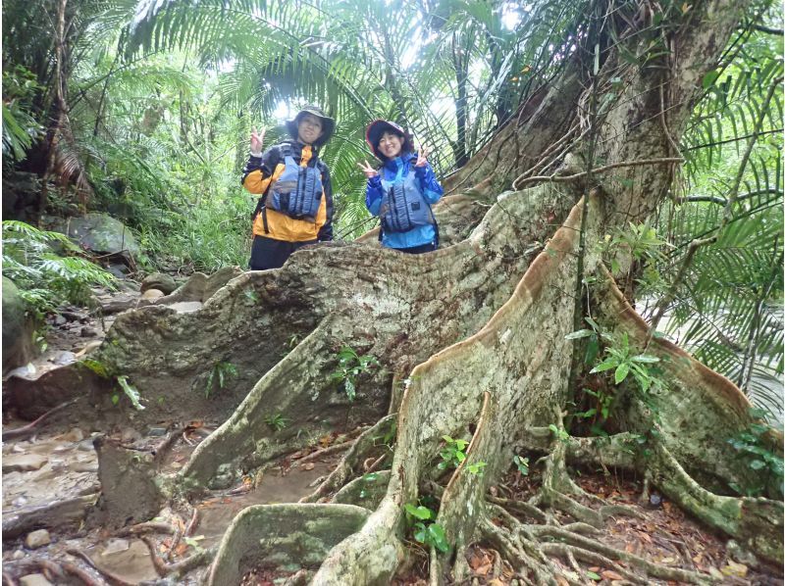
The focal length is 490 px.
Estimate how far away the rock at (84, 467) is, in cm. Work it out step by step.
Edges: (71, 467), (98, 467)
Actual span ~ 15.5 cm
Apparent span = 98 - 71 = 27 px
Depth = focal length * actual span / apparent span = 490 * 15.5 / 27 = 281.3 cm
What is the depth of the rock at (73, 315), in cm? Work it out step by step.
Edges: (59, 312), (87, 319)
Actual span ~ 30.1 cm
Apparent span = sqrt((87 - 59)**2 + (319 - 312)**2) = 29 px
Depth = focal length * actual span / apparent span = 490 * 30.1 / 29 = 508.6 cm
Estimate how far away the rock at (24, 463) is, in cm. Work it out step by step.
Edges: (2, 464), (47, 461)
Actual span ~ 26.2 cm
Apparent span = sqrt((47 - 2)**2 + (464 - 461)**2) = 45 px
Depth = focal length * actual span / apparent span = 490 * 26.2 / 45 = 285.3 cm
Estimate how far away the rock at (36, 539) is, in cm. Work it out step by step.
Edges: (25, 539), (50, 539)
Actual span ~ 11.9 cm
Apparent span = 50 - 25 = 25 px
Depth = focal length * actual span / apparent span = 490 * 11.9 / 25 = 233.2 cm
